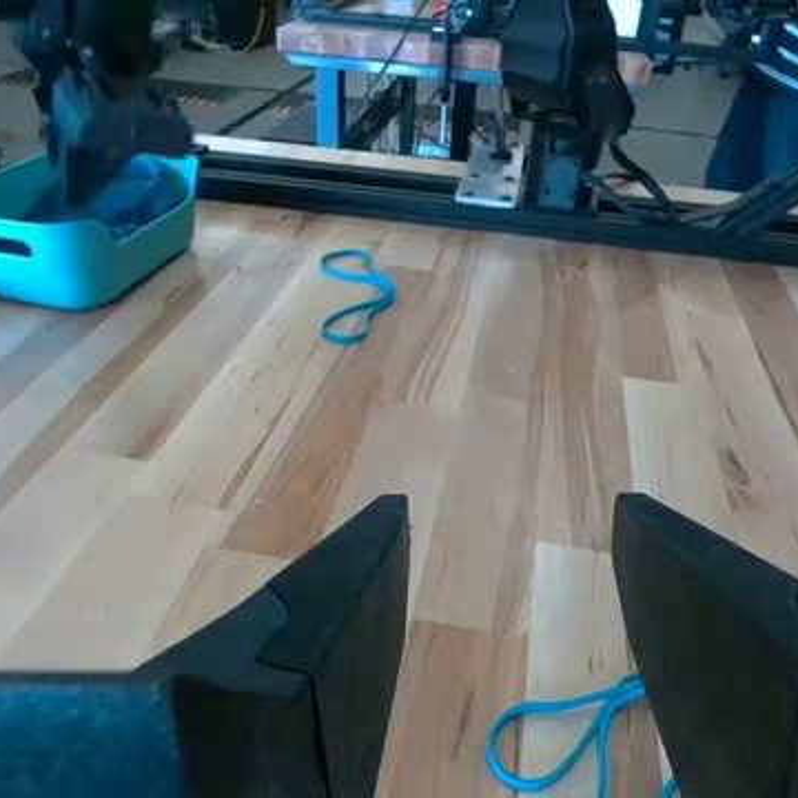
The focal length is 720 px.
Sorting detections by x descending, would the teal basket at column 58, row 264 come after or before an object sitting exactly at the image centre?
after
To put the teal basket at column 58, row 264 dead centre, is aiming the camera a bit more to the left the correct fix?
yes
